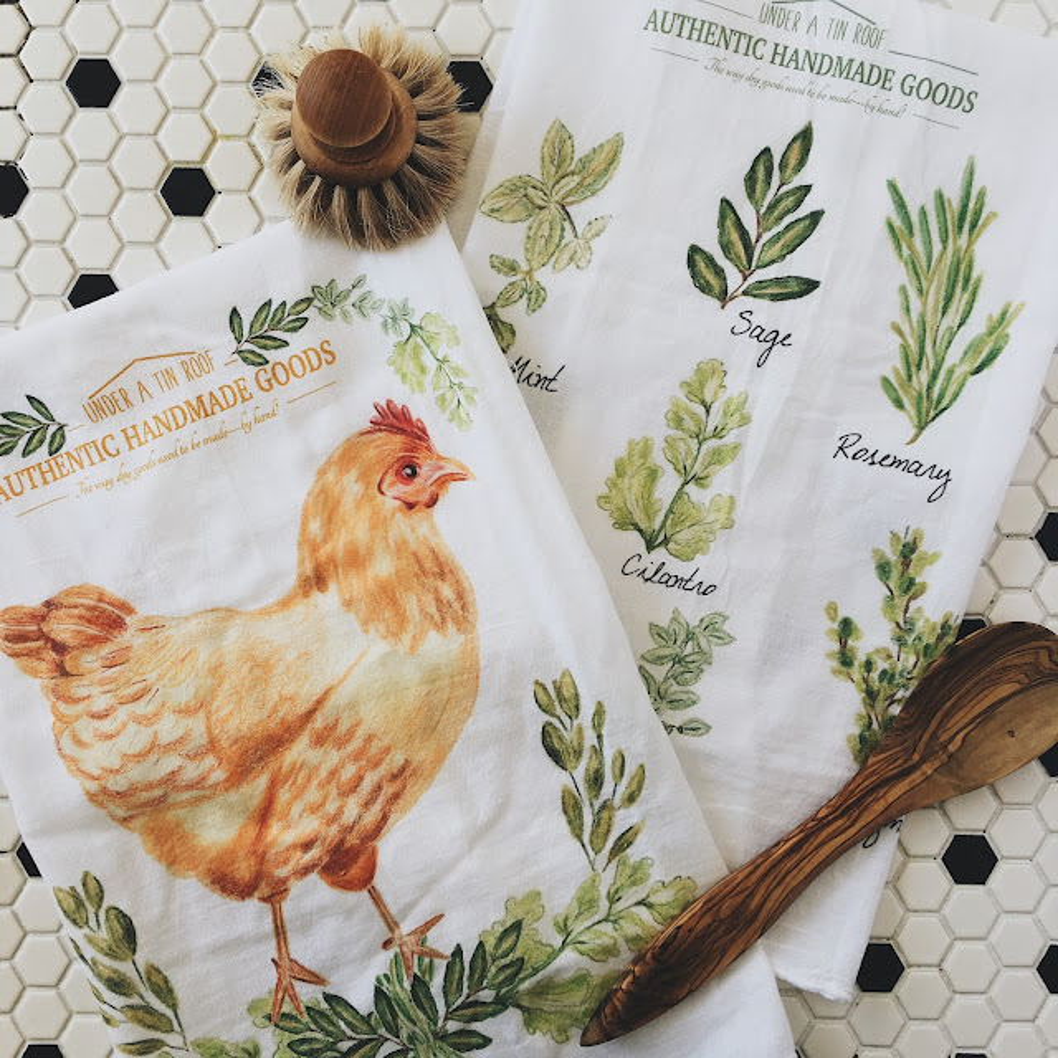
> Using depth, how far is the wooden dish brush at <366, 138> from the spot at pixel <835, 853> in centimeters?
39.7 cm
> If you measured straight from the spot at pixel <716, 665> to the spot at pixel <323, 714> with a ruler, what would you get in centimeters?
18.9 cm
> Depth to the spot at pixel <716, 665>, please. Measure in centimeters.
68.2 cm
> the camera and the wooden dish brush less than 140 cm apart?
yes
